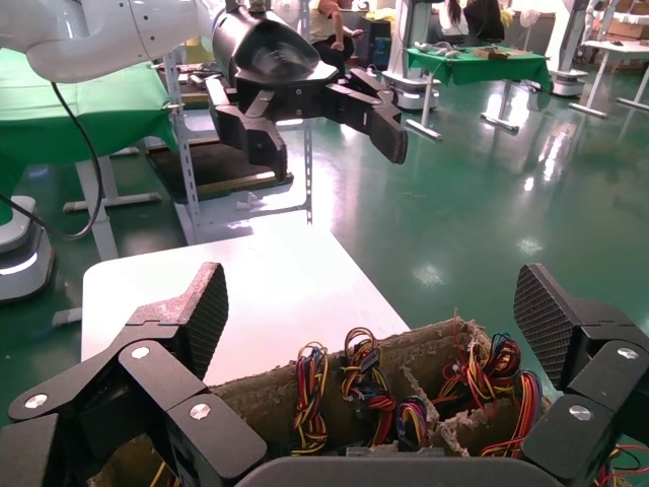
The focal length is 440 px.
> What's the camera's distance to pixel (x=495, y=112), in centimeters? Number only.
406.0
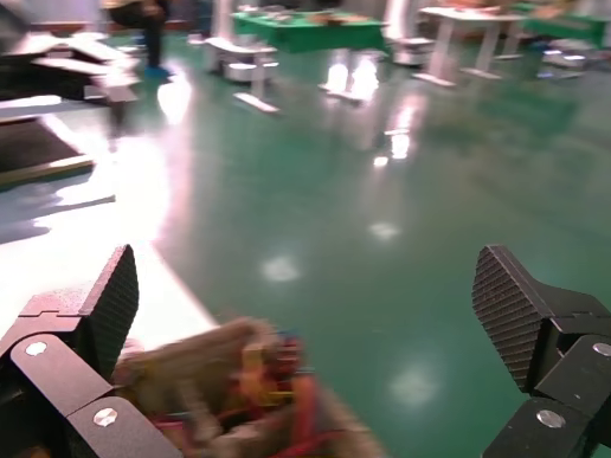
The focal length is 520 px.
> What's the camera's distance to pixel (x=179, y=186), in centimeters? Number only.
257.9
